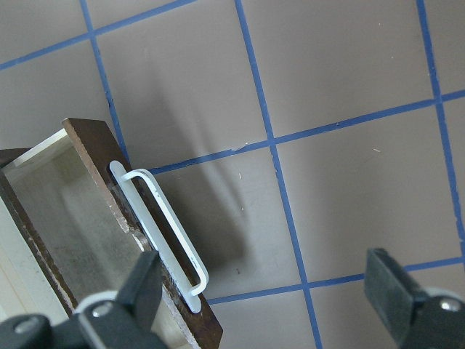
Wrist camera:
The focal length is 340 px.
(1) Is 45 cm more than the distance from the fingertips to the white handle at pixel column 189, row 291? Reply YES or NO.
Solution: YES
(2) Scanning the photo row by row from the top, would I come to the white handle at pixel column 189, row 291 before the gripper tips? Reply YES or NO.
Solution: NO
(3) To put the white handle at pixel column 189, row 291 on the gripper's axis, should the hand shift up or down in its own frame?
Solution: down
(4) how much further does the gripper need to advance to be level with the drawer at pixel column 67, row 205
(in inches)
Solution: 10.9 in
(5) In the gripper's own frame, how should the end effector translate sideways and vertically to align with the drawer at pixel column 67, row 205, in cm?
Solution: left: 24.3 cm; down: 6.3 cm
